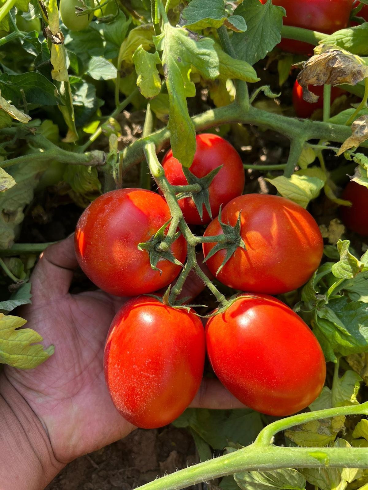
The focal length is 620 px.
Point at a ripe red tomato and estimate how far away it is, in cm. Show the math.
Location: (153, 361)
Endpoints: (149, 428), (157, 300)
Apparent size = sqrt((157 - 149)^2 + (428 - 300)^2) = 128 px
Real size: about 7.0 cm
Depth = focal length * real size / apparent size = 620 * 7.0 / 128 = 33.9 cm
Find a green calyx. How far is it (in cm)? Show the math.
Location: (229, 241)
Endpoints: (216, 275), (240, 210)
Apparent size = sqrt((240 - 216)^2 + (275 - 210)^2) = 69 px
Real size: about 3.9 cm
Depth = focal length * real size / apparent size = 620 * 3.9 / 69 = 35.0 cm
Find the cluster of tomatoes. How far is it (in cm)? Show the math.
Location: (227, 335)
Endpoints: (166, 156), (244, 404)
Apparent size = sqrt((244 - 166)^2 + (404 - 156)^2) = 260 px
Real size: about 14.5 cm
Depth = focal length * real size / apparent size = 620 * 14.5 / 260 = 34.6 cm
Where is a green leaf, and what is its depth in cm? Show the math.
Location: (182, 84)
Endpoints: (183, 164), (185, 29)
Apparent size = sqrt((185 - 183)^2 + (164 - 29)^2) = 135 px
Real size: about 6.8 cm
Depth = focal length * real size / apparent size = 620 * 6.8 / 135 = 31.2 cm
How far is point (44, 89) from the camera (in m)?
0.380
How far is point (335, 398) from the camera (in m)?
0.387
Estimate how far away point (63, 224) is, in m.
0.472
